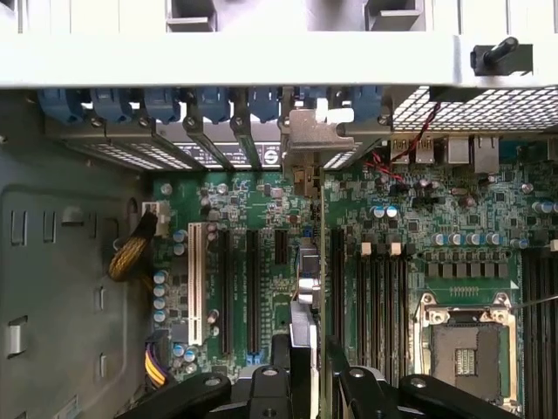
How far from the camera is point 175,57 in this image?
0.342 ft

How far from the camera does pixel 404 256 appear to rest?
242 millimetres

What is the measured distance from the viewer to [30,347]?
0.459ft

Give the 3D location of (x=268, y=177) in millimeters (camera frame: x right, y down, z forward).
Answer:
(-7, -27, 257)

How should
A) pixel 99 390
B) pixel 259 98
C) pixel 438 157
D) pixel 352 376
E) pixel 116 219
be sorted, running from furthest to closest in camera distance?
1. pixel 438 157
2. pixel 116 219
3. pixel 99 390
4. pixel 259 98
5. pixel 352 376

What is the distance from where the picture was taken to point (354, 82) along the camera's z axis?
10.5cm

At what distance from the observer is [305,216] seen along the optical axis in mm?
256

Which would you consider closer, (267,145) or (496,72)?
(496,72)

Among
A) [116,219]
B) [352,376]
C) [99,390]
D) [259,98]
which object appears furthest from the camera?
[116,219]

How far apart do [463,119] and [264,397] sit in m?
0.184

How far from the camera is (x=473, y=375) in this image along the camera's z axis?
0.251 meters

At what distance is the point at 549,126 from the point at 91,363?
305 mm

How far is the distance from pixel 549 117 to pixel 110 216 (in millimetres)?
264

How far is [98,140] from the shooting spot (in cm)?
15.2

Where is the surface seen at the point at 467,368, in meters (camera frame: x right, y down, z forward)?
(0.140, 0.115, 0.251)

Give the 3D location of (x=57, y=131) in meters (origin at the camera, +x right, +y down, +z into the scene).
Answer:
(-0.095, -0.035, 0.145)

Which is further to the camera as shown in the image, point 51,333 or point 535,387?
point 535,387

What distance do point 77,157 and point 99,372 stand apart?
120 mm

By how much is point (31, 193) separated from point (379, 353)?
0.776 ft

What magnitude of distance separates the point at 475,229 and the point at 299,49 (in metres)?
0.216

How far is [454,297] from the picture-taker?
25.3 centimetres

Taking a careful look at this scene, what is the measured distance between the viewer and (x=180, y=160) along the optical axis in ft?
0.695

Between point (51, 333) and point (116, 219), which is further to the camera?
point (116, 219)
